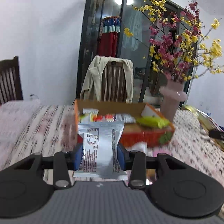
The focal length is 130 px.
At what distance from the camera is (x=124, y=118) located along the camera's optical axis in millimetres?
515

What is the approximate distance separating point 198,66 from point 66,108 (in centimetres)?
274.6

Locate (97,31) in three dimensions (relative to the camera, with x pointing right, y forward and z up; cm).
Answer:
(-18.3, 158.0, 116.0)

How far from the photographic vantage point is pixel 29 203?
36mm

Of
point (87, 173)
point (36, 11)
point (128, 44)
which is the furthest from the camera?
point (128, 44)

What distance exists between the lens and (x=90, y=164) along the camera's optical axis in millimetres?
124

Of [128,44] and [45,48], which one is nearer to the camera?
[45,48]

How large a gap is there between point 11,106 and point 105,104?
0.421 meters

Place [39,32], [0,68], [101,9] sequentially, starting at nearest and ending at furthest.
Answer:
[0,68], [39,32], [101,9]

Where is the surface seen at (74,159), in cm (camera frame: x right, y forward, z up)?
(-2.9, 9.3, -3.7)

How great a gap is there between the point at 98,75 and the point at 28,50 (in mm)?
808

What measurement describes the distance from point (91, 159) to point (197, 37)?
55.1cm

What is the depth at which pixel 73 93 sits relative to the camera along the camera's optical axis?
1775 mm

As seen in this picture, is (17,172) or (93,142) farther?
(93,142)

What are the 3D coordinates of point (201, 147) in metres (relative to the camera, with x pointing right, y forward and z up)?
(0.380, 0.430, -0.143)

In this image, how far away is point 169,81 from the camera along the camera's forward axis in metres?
0.543

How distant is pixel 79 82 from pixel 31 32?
3.034 feet

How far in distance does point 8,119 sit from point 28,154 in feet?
0.653

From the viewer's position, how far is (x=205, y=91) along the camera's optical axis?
2196 mm

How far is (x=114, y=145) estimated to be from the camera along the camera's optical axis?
139 mm

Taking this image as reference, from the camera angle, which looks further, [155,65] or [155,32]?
[155,65]

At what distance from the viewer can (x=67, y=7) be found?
1.218 meters

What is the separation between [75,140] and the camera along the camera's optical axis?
37.1cm
